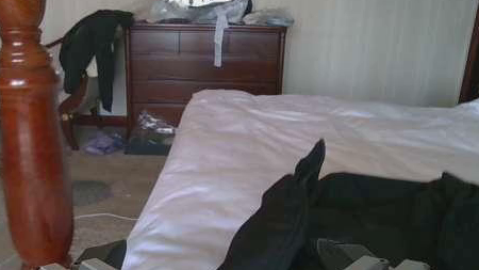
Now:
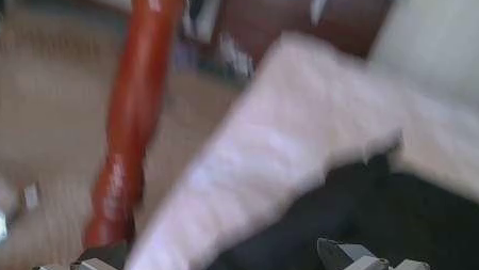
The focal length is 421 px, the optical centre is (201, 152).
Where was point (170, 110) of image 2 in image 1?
[107, 197]
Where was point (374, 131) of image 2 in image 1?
[303, 149]
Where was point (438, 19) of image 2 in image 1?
[328, 37]
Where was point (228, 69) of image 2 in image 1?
[156, 144]
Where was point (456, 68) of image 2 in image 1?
[360, 74]
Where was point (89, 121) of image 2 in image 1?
hidden
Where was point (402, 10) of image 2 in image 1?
[295, 38]
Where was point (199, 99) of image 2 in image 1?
[134, 177]
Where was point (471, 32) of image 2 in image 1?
[359, 40]
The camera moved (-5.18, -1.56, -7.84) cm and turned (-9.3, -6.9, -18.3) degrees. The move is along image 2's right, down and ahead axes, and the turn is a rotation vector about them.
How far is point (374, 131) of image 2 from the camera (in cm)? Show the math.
Match in image 1: (303, 149)
Lens distortion: small
With the camera's turn undone = (303, 149) rotated by (9.3, 6.9, 18.3) degrees = (366, 122)
Shift in y = 122 - 131 = -9 px, too small to triangulate
Depth ≈ 100.5 cm
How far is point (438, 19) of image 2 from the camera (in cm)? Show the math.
Match in image 1: (328, 37)
Lens distortion: small
With the camera's turn undone = (328, 37) rotated by (9.3, 6.9, 18.3) degrees = (439, 13)
Shift in y = 13 - 19 = -6 px, too small to triangulate
Depth ≈ 321.4 cm
